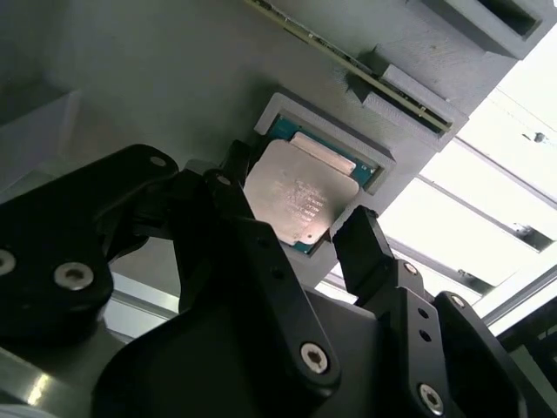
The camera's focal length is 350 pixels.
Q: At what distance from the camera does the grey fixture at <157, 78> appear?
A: 0.13 m
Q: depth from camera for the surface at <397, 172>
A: 0.15 m
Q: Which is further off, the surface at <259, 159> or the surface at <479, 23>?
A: The surface at <259, 159>
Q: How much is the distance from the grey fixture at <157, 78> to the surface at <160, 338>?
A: 0.11 m
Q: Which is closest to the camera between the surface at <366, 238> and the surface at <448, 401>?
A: The surface at <448, 401>
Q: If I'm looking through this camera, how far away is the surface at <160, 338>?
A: 0.06 m
